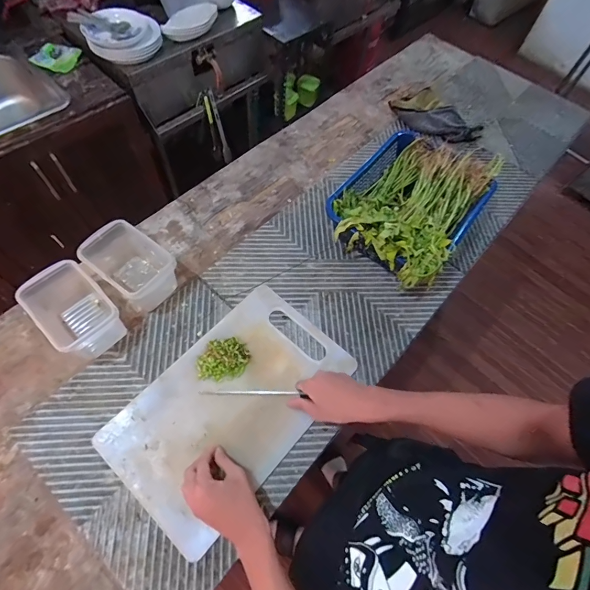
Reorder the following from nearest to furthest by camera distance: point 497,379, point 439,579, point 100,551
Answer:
point 439,579 → point 100,551 → point 497,379

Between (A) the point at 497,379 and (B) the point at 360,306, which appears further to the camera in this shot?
(A) the point at 497,379

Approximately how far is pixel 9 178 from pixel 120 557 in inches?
42.32

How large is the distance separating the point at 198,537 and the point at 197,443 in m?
0.13

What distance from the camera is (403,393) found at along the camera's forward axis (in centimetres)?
50.9

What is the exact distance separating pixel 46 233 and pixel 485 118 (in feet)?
4.79

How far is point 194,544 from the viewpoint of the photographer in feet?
1.66

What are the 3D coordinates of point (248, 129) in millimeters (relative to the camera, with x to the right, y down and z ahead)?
(-225, -805, 1707)

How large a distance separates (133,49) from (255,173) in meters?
0.70

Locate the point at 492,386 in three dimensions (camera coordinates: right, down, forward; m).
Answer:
(0.922, 0.427, 1.637)

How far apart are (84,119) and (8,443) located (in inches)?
37.35

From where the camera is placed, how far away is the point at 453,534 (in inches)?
13.61

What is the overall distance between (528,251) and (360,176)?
1782mm

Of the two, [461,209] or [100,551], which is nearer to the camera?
[100,551]

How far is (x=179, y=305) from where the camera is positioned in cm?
67.9

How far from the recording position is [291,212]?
0.80 meters

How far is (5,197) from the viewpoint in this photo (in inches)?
41.93

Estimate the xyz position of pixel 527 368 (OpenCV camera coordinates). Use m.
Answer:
(1.153, 0.362, 1.736)

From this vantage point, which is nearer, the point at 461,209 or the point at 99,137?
the point at 461,209

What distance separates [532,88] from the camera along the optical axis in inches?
40.95

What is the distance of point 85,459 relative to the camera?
1.791 ft

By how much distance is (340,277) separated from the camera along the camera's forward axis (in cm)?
73.2

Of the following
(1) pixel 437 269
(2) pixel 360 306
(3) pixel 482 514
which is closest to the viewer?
(3) pixel 482 514
